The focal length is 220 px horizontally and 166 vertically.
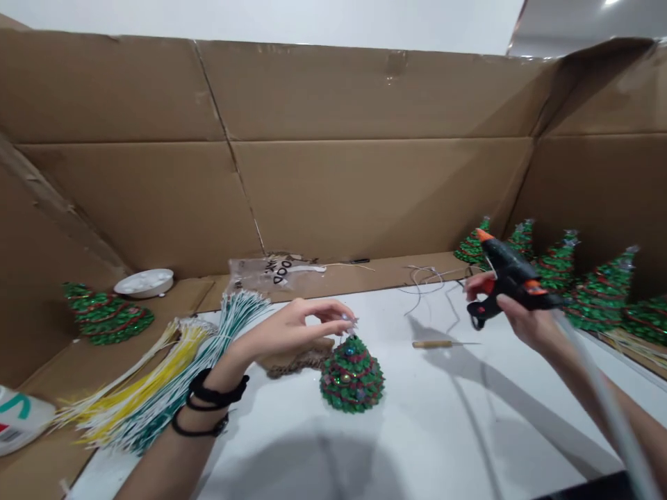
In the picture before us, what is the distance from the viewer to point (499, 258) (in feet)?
0.728

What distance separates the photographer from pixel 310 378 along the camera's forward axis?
369 millimetres

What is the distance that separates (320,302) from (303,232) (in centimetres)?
40.3

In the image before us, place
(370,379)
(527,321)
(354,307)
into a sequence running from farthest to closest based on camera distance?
(354,307) → (370,379) → (527,321)

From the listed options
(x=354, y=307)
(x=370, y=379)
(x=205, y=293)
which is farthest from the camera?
(x=205, y=293)

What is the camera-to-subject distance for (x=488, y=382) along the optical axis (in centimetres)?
34.6

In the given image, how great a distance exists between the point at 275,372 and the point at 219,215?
1.518 feet

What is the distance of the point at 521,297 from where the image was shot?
7.98 inches

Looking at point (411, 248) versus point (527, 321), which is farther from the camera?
point (411, 248)

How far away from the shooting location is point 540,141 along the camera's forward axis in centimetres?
51.4

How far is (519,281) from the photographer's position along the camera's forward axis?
0.205m

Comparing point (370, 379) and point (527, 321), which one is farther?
point (370, 379)

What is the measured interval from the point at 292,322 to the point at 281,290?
36.0cm

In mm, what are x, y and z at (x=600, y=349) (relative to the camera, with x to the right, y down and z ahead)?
(500, 247, 391)

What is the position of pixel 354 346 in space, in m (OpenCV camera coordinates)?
(0.026, 0.155, 0.263)

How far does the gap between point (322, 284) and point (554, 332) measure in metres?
0.467

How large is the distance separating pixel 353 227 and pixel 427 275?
0.921ft

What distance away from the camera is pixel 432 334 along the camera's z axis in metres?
0.438

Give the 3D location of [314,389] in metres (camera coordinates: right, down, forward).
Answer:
(-0.029, 0.295, 0.354)

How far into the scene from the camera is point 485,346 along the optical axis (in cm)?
40.3

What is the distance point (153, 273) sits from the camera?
0.608 metres

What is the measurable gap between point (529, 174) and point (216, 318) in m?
0.939

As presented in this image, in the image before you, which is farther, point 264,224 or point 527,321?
point 264,224
